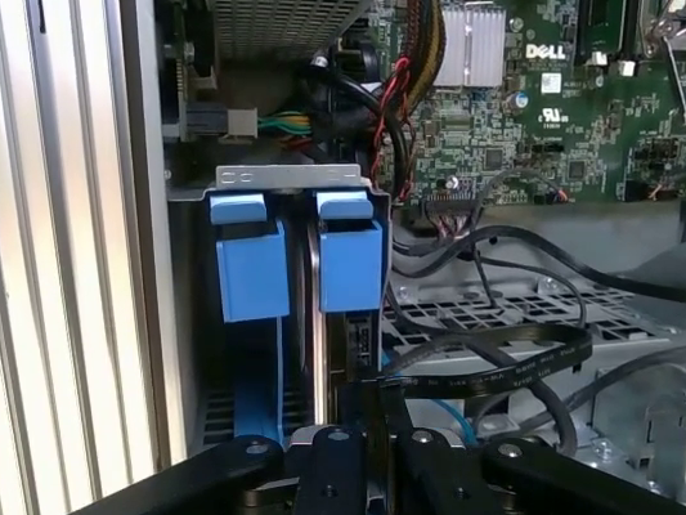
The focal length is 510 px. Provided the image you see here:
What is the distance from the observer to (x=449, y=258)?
0.320 m

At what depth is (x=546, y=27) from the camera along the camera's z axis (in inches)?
11.91

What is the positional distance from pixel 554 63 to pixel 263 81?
17.6cm

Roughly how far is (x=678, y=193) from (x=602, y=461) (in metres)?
0.202

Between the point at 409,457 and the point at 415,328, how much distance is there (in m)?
0.185

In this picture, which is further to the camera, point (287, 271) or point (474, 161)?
point (474, 161)

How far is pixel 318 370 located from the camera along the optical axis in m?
0.176

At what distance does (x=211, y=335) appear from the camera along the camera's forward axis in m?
0.297

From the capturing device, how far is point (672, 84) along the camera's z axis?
1.073 feet

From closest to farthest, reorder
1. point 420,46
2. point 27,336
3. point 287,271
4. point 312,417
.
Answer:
point 287,271
point 312,417
point 420,46
point 27,336

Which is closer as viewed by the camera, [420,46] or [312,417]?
[312,417]

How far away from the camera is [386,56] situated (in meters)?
0.285

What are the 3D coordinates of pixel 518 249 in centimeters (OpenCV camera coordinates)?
(11.7, -0.6, 34.5)

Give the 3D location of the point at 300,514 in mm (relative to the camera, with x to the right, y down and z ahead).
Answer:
(-7, 40, 80)

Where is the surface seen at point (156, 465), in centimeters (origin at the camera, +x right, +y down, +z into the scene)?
(-11.8, 13.2, 32.0)

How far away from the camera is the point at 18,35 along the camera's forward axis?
10.25 inches

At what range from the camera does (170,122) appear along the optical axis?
150mm

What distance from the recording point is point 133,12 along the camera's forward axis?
0.123m

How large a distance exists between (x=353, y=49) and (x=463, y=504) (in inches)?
9.50

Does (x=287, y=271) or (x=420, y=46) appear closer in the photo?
(x=287, y=271)

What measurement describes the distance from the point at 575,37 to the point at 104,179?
0.958 ft

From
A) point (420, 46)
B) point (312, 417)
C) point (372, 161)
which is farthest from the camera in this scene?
point (372, 161)

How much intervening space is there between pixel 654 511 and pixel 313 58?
0.235 meters
